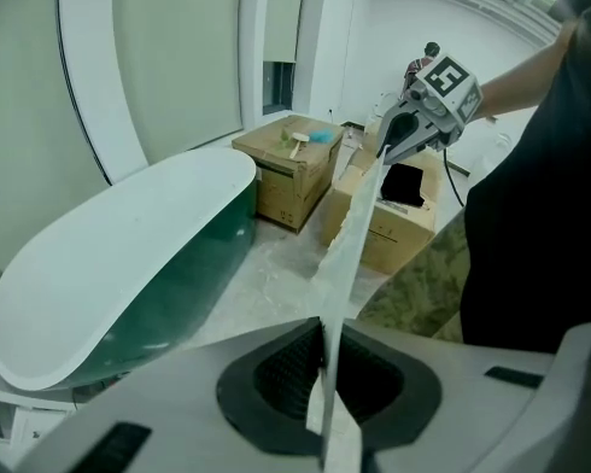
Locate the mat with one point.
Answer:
(345, 243)

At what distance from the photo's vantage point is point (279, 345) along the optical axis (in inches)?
3.06

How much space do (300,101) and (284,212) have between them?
5.561 ft

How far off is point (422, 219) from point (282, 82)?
2274mm

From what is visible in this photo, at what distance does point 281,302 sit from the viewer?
1022 mm

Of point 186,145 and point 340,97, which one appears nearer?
point 186,145

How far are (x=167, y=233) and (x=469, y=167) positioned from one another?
4485 mm

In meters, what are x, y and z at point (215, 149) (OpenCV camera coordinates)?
(-0.514, -0.538, 1.046)

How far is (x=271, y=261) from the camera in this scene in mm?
1184

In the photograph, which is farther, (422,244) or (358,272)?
(358,272)

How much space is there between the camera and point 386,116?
0.258 meters

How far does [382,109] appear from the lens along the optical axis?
2.500 metres

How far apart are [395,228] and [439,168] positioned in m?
0.586

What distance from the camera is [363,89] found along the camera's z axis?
2399 mm

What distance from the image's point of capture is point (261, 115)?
1.404m

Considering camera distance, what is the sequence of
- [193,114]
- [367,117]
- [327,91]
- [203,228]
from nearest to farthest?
1. [203,228]
2. [193,114]
3. [327,91]
4. [367,117]

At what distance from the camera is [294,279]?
1.115 m

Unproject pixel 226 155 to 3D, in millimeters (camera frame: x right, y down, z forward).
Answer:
(-422, -477, 1011)
